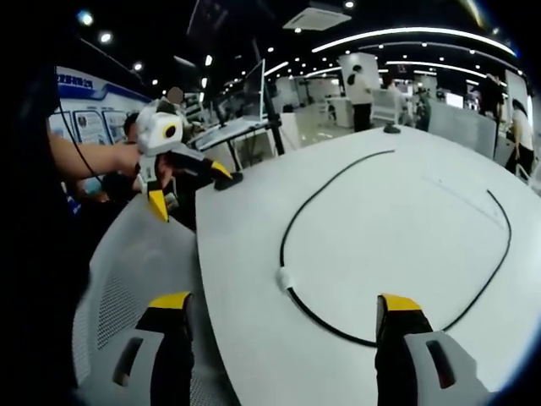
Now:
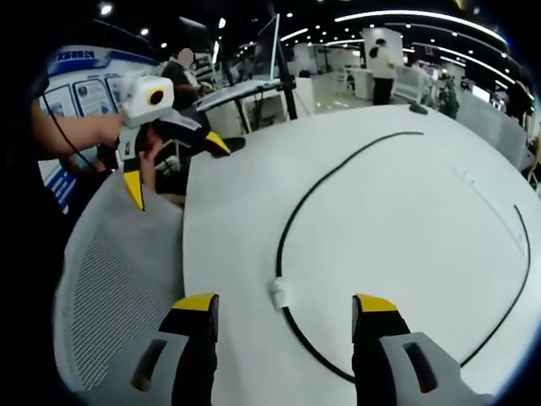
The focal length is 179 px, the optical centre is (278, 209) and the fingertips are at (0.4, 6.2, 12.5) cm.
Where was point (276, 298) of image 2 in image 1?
[283, 282]
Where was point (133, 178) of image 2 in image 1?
[159, 195]
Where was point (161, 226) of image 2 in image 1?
[177, 245]
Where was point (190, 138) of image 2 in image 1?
[197, 167]
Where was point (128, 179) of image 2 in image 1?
[154, 196]
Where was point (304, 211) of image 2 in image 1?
[299, 222]
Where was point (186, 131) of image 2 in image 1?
[194, 161]
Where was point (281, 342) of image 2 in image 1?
[289, 316]
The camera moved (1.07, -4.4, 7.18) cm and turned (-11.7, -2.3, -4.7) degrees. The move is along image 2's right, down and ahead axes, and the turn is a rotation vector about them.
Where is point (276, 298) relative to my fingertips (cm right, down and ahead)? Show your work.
Match in image 1: (283, 282)
Lens distortion: small
Corrected for the turn = (283, 282) rotated by (11.7, 2.3, 4.7) degrees = (286, 243)
Shift in y = 243 − 298 = -55 px
Pixels from centre = 243 − 209 = 34 px
Depth = (focal length × move down − pixels from centre × move ahead) ÷ shift = (179 × (-4.4) − 34 × 7.18) ÷ (-55) = (-787.6 − 244.12) ÷ (-55) = -1031.72 ÷ (-55) = 18.8 cm
Right of the camera ≈ -0.2 cm
Down from the camera ≈ 10.2 cm
Offset = (right, down, depth) − fingertips = (-0.2, 10.2, 18.8) − (0.4, 6.2, 12.5) = (-0.6, 4.0, 6.3) cm
Would closing now pinch that exact spot? no
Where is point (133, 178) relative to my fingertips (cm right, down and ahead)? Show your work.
Match in image 1: (159, 195)
Lens distortion: too large to triangulate
Depth ≈ 15.1 cm
Right of the camera ≈ -16.3 cm
Down from the camera ≈ -3.6 cm
Offset = (right, down, depth) − fingertips = (-16.3, -3.6, 15.1) − (0.4, 6.2, 12.5) = (-16.7, -9.8, 2.6) cm
Would closing now pinch that exact spot? no
